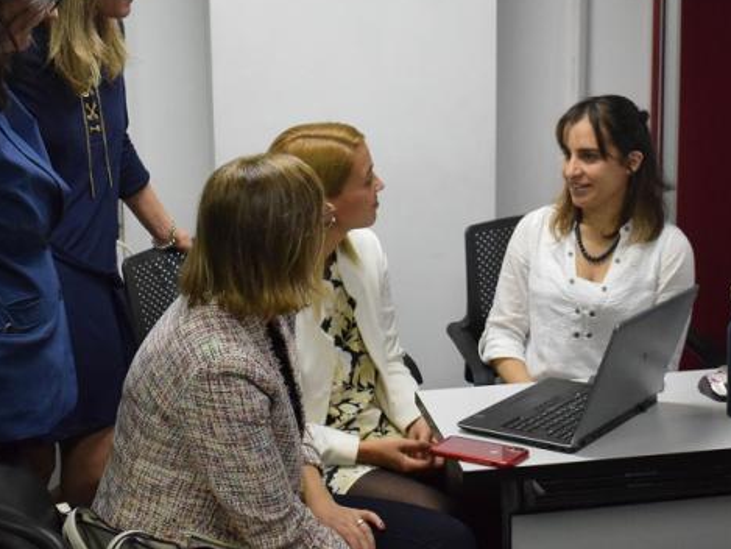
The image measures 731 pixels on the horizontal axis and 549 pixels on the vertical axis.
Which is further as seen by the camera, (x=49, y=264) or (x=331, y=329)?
(x=331, y=329)

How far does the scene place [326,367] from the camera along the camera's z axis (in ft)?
8.56

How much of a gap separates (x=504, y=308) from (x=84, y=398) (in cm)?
102

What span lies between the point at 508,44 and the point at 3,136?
2277 millimetres

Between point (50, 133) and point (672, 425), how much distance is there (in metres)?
1.31

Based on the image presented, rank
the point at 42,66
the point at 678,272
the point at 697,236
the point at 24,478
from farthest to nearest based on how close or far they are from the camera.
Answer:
the point at 697,236, the point at 678,272, the point at 42,66, the point at 24,478

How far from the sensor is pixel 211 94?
3575 millimetres

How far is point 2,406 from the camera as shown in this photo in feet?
5.99

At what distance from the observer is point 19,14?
6.07 feet

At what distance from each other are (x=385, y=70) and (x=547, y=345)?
3.26 ft

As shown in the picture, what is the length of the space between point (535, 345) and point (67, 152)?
1.18 m

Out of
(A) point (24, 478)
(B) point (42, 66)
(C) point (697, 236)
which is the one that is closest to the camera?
(A) point (24, 478)

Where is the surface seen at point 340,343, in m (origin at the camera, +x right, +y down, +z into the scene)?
(-0.05, 0.14, 2.65)

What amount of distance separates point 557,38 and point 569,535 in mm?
1985

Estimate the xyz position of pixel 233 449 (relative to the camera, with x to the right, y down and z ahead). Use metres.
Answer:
(-0.20, 0.26, 1.91)

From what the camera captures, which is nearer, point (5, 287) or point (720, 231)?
point (5, 287)

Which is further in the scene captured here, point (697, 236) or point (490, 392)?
point (697, 236)

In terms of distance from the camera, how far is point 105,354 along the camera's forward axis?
2584mm

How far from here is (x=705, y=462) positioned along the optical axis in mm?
2289

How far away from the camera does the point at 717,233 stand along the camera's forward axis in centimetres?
389

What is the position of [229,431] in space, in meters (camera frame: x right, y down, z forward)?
(-0.20, 0.23, 1.90)

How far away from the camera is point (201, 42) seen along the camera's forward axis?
3615mm

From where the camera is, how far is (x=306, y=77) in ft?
11.3
